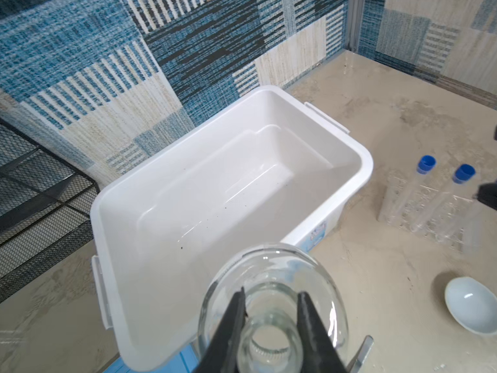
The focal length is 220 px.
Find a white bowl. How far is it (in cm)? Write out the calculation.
Location: (474, 305)
Endpoints: (459, 323), (490, 290)
Apparent size = sqrt((490 - 459)^2 + (323 - 290)^2) = 45 px
Physical size: about 6.0 cm
Depth = focal length * physical size / apparent size = 220 * 6.0 / 45 = 29.3 cm
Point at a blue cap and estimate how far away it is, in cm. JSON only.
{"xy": [426, 164], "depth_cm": 25.7}
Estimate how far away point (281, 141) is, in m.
0.427
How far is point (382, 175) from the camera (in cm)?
44.2
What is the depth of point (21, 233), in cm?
42.7
